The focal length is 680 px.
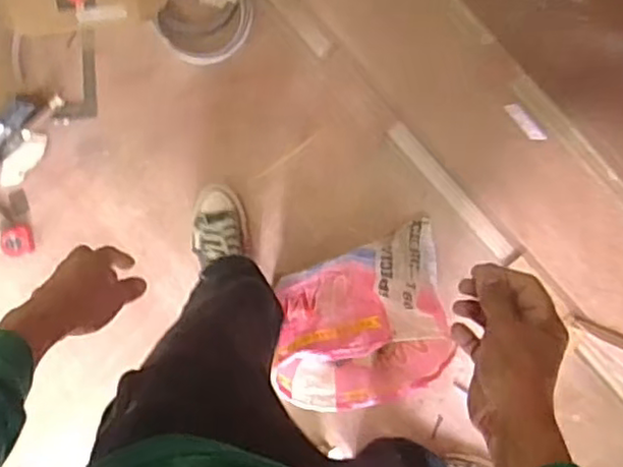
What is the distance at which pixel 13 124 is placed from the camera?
1381 mm

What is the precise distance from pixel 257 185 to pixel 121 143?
30.5cm

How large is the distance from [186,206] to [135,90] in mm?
262

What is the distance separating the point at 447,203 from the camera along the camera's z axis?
1.35 metres

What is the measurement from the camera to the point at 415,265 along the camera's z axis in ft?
4.33

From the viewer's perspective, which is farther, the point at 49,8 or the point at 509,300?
the point at 49,8

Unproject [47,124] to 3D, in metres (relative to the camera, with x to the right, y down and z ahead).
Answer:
(-0.559, -0.230, 1.402)

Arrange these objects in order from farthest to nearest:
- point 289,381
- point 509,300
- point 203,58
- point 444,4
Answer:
1. point 203,58
2. point 289,381
3. point 444,4
4. point 509,300

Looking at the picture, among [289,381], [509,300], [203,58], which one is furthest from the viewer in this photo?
[203,58]

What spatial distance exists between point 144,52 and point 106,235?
1.271 ft

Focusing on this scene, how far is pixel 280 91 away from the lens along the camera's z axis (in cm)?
137.1

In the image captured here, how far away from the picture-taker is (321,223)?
1376mm

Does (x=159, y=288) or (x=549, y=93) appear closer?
(x=549, y=93)

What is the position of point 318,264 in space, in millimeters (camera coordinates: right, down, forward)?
(12, 63, 1373)

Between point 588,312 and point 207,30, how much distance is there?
0.90 m

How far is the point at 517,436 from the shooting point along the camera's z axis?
52.0 centimetres

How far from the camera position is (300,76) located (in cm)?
135.6

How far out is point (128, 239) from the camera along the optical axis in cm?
141.1

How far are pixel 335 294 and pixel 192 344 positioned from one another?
0.52 m

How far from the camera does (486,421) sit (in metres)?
0.55

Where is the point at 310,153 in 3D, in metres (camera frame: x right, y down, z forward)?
(-0.003, -0.161, 1.370)

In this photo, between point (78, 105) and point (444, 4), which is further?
point (78, 105)

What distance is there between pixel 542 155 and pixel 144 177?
2.973 feet
